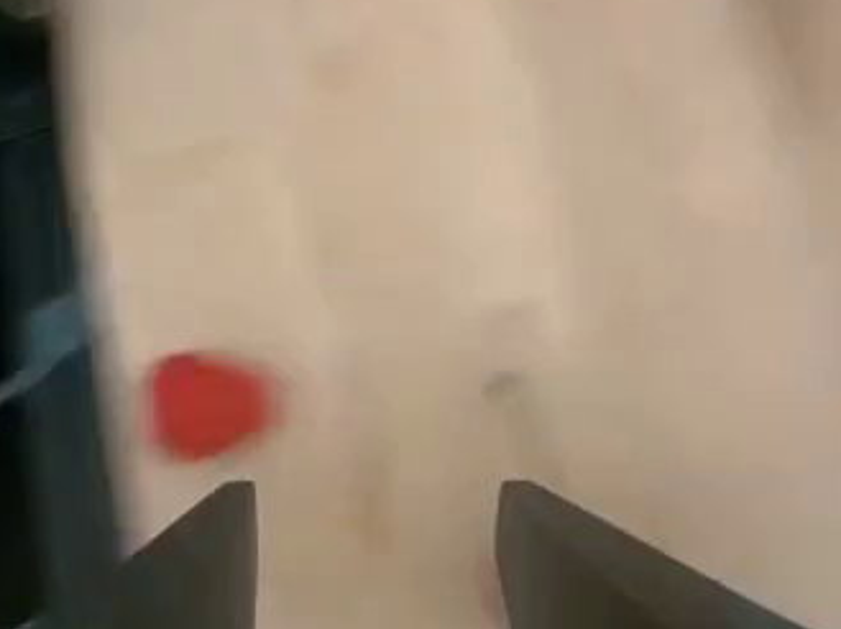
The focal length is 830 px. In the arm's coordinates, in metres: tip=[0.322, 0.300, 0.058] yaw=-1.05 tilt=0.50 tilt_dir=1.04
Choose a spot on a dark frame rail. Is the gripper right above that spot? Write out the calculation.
Dark frame rail: at (47, 285)
Going straight down, the gripper lands at: (444, 476)
Offset right in the image ≈ -0.089 m
Offset up in the image ≈ 0.043 m
Image right, in the arm's axes = (cos(yaw), sin(yaw)) = (cos(-1.05), sin(-1.05)) = (0.498, -0.867)
Image up, in the arm's axes = (-sin(yaw), cos(yaw)) = (0.867, 0.498)
Move = offset right · image right + offset up · image up = -0.089 · (0.498, -0.867) + 0.043 · (0.867, 0.498) = (-0.007, 0.099) m
New position = tip + move = (0.322, 0.300) + (-0.007, 0.099) = (0.315, 0.399) m
Length of the move = √((-0.007)² + 0.099²) = 0.099 m
Lined up (within 0.02 m)? 0.099 ≥ 0.02, so no
